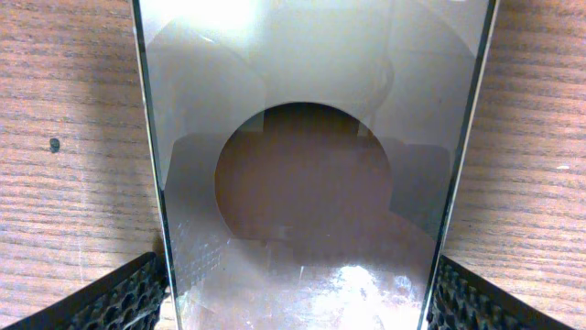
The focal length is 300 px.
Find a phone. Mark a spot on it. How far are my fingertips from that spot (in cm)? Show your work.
Where the fingertips would meet: at (292, 270), depth ≈ 9.5 cm
Phone: at (309, 94), depth ≈ 7.3 cm
Ahead = object depth − fingertip depth = 7.3 − 9.5 = -2.2 cm
Right of the fingertips ≈ 0.5 cm
Down from the fingertips ≈ -5.1 cm
Total distance = √(ahead² + right² + down²) = √((-2.2)² + 0.5² + (-5.1)²) = 5.6 cm
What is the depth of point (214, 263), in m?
0.089
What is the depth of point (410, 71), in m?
0.072
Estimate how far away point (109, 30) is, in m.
0.074
